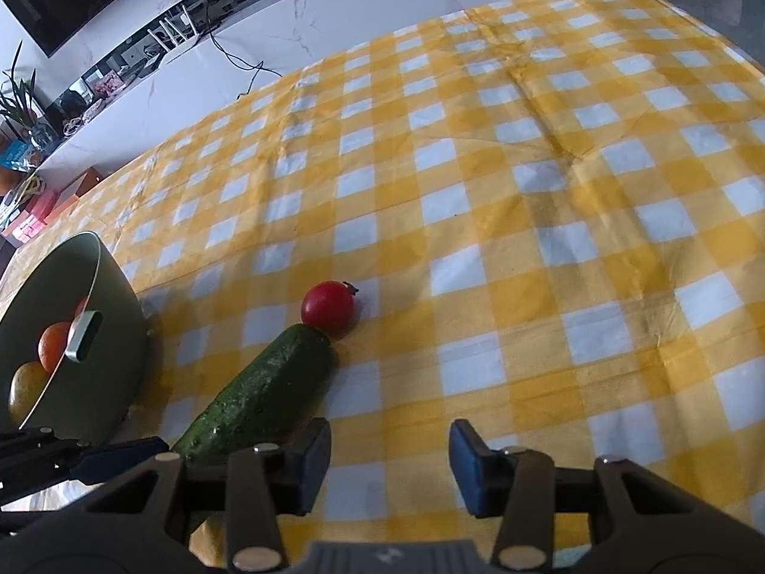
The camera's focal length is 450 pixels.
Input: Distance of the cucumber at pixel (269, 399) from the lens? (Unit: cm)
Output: about 20.0 cm
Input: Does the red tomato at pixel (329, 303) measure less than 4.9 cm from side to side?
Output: yes
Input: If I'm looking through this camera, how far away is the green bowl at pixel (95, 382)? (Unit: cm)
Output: about 24.1 cm
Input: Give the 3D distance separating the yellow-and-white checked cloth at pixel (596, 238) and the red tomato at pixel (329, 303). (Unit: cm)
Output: about 14.9 cm
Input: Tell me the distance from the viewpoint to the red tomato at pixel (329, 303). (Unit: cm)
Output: about 24.0 cm
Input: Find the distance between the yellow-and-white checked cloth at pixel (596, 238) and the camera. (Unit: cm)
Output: about 22.3 cm
